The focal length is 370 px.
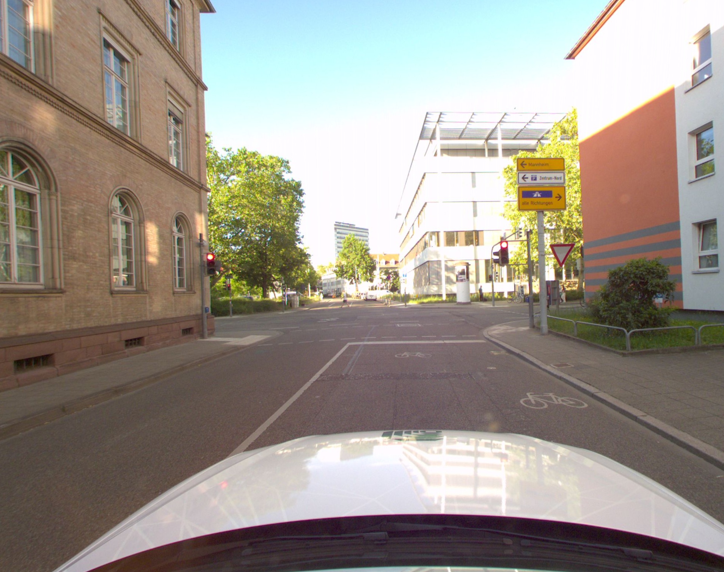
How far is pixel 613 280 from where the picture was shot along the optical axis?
28.1 feet

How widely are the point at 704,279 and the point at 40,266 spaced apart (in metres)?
16.9

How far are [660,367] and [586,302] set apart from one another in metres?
5.52

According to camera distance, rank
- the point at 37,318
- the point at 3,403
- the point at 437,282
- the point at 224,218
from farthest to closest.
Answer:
the point at 437,282 > the point at 224,218 > the point at 37,318 > the point at 3,403

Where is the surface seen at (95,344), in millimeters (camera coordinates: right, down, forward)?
(-6131, 1367, 9506)

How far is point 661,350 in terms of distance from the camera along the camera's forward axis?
6.79m

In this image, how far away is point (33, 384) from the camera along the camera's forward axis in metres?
7.73

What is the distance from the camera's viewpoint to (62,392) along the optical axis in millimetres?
7073

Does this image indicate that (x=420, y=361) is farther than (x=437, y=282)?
No

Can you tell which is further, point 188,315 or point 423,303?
point 423,303

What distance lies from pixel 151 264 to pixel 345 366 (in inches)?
302

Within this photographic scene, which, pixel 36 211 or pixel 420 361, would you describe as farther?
pixel 36 211

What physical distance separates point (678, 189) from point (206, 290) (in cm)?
1727

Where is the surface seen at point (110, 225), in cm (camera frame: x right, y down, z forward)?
(-631, -151, 1036)

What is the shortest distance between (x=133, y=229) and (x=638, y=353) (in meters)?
13.5

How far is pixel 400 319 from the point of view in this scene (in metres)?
19.7

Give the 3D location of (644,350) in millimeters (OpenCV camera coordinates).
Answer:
(5852, 1301, 6864)

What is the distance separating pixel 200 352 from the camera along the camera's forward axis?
36.7 ft

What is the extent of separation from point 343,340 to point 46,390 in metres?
7.12

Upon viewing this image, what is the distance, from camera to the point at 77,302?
30.1 feet

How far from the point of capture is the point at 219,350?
11620mm

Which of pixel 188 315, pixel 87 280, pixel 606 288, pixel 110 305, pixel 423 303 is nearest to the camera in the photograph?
pixel 606 288

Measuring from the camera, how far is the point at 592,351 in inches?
297
